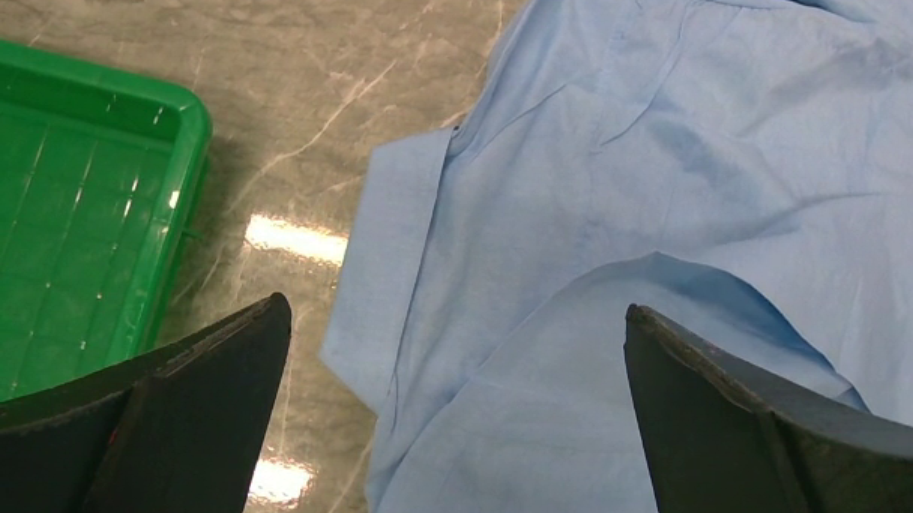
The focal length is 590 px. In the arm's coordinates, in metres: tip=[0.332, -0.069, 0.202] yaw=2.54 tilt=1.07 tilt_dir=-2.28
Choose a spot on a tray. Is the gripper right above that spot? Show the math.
Tray: pixel (101, 144)
Where the gripper would land: (407, 332)
Offset right in the picture ≈ -0.169 m
Offset up in the picture ≈ 0.100 m
Picture right, in the arm's axes = (cos(yaw), sin(yaw)) = (cos(2.54), sin(2.54)) = (-0.824, 0.566)
Picture up, in the arm's axes = (-sin(yaw), cos(yaw)) = (-0.566, -0.824)
Move = offset right · picture right + offset up · picture up = -0.169 · (-0.824, 0.566) + 0.100 · (-0.566, -0.824) = (0.083, -0.178) m
Goal = tip + move = (0.332, -0.069) + (0.083, -0.178) = (0.415, -0.247) m
Distance to move = √(0.083² + (-0.178)²) = 0.196 m
Lined up (within 0.02 m)? 0.196 ≥ 0.02, so no
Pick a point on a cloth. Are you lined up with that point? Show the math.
Cloth: pixel (709, 137)
Where the gripper would land: (407, 332)
Offset right in the picture ≈ 0.190 m
Offset up in the picture ≈ 0.129 m
Picture right, in the arm's axes = (cos(yaw), sin(yaw)) = (cos(2.54), sin(2.54)) = (-0.824, 0.566)
Picture up, in the arm's axes = (-sin(yaw), cos(yaw)) = (-0.566, -0.824)
Move = offset right · picture right + offset up · picture up = 0.190 · (-0.824, 0.566) + 0.129 · (-0.566, -0.824) = (-0.230, 0.001) m
Goal = tip + move = (0.332, -0.069) + (-0.230, 0.001) = (0.102, -0.068) m
Distance to move = √((-0.230)² + 0.001²) = 0.230 m
Lined up (within 0.02 m)? 0.230 ≥ 0.02, so no
